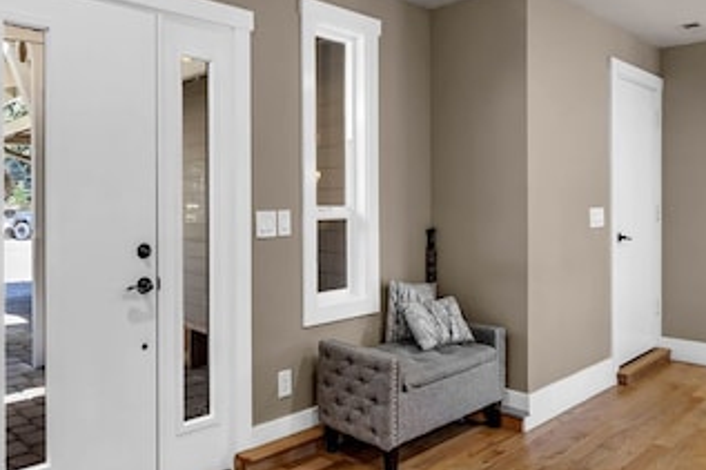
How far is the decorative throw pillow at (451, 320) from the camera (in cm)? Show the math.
Edge pixels: (443, 296), (458, 344)
Real span ≈ 29.5 cm
Span in pixels = √((458 - 443)² + (344 - 296)²) = 50 px
Focal length ≈ 610 px
Depth = focal length · real span / span in pixels = 610 · 29.5 / 50 = 359.9 cm
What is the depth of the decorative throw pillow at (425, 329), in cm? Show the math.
Edge pixels: (412, 301), (431, 350)
Real span ≈ 29.8 cm
Span in pixels = √((431 - 412)² + (350 - 301)²) = 53 px
Depth = focal length · real span / span in pixels = 610 · 29.8 / 53 = 343.0 cm
